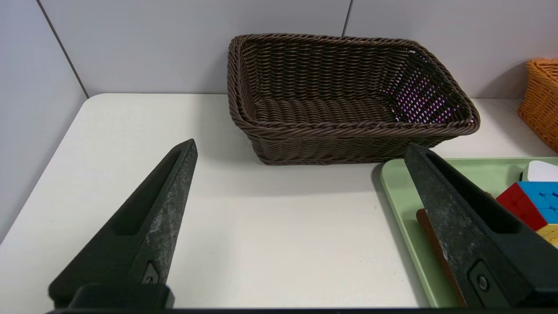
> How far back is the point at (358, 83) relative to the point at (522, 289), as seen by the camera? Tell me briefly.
By about 40.3 cm.
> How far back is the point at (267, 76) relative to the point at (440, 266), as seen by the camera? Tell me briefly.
By about 14.1 cm.
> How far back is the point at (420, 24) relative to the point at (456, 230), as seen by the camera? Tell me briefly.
By about 33.0 cm.
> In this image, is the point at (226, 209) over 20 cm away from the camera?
yes
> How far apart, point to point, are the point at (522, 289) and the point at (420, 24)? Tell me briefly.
Straight line: 45.2 cm.
